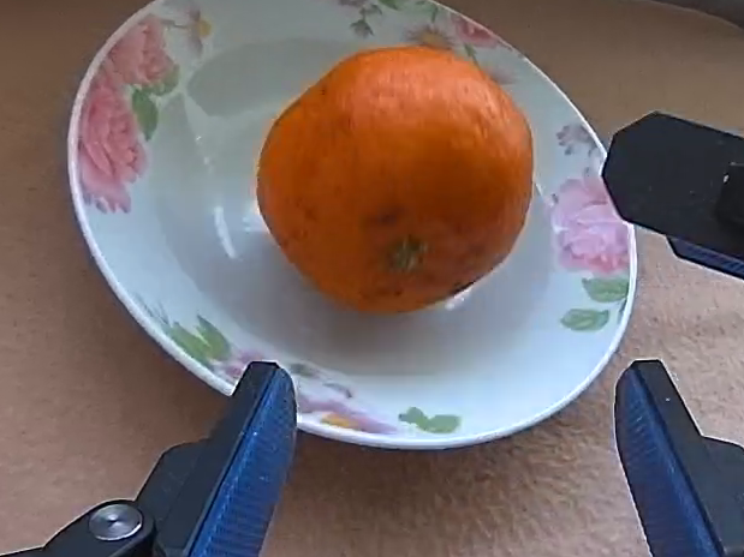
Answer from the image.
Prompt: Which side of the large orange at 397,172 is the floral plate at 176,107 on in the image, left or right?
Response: left

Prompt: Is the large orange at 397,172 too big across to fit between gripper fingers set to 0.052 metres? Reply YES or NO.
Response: YES

